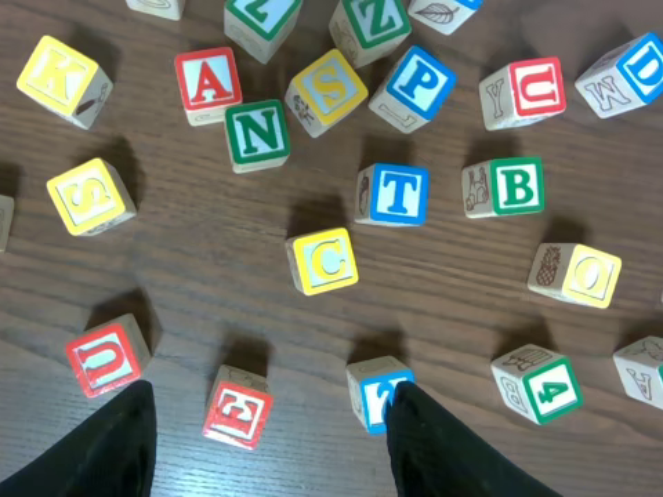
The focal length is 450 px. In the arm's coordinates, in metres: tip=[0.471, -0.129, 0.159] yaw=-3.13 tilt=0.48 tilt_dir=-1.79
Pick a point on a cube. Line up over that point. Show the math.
Cube: pixel (64, 82)
Where the gripper would land: (233, 310)
Error right in the picture: about -0.085 m
Error up in the picture: about 0.115 m
Picture right, in the arm's axes = (cos(yaw), sin(yaw)) = (cos(-3.13), sin(-3.13)) = (-1.000, -0.012)
Picture up, in the arm's axes = (-sin(yaw), cos(yaw)) = (0.012, -1.000)
Move = error right * picture right + error up * picture up = -0.085 * (-1.000, -0.012) + 0.115 * (0.012, -1.000) = (0.086, -0.114) m
Target = tip + move = (0.471, -0.129) + (0.086, -0.114) = (0.557, -0.243) m
Length of the move = sqrt(0.086^2 + (-0.114)^2) = 0.143 m
Lined up to begin with (within 0.02 m)? 0.143 >= 0.02, so no
